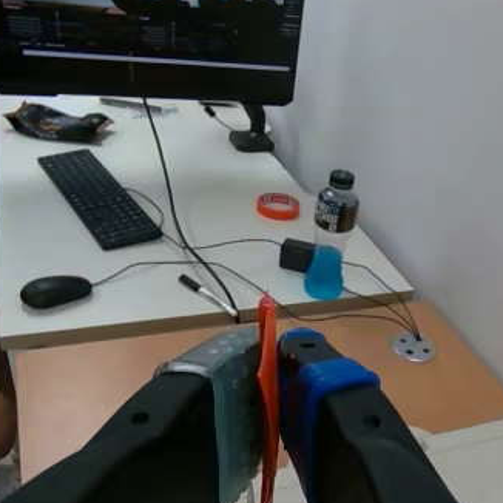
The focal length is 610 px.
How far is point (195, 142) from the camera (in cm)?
150.9
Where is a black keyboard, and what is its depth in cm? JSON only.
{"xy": [97, 195], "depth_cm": 118.8}
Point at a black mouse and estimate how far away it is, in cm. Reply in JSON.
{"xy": [57, 290], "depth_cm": 92.2}
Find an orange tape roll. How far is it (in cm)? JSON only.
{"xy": [276, 204], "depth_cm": 128.5}
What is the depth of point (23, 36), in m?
1.089
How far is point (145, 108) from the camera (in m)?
1.598
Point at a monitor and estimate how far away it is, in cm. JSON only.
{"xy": [138, 34], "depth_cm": 115.0}
